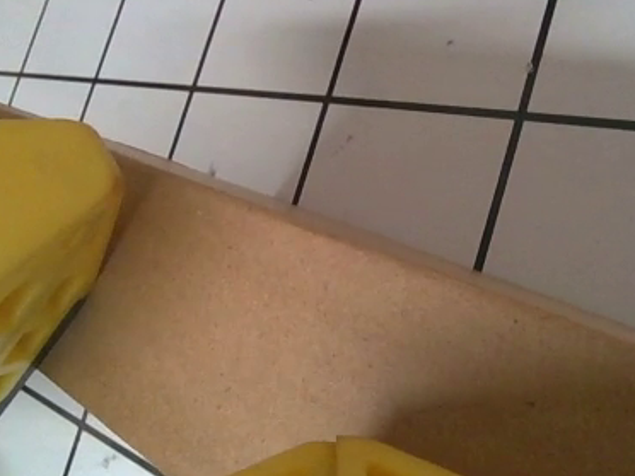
The depth of point (139, 282) is 13.0 cm.
The depth of point (104, 454) is 35.7 cm.
The depth of point (147, 442) is 12.0 cm.
The depth of point (2, 422) is 41.7 cm.
The depth of point (407, 359) is 9.9 cm.
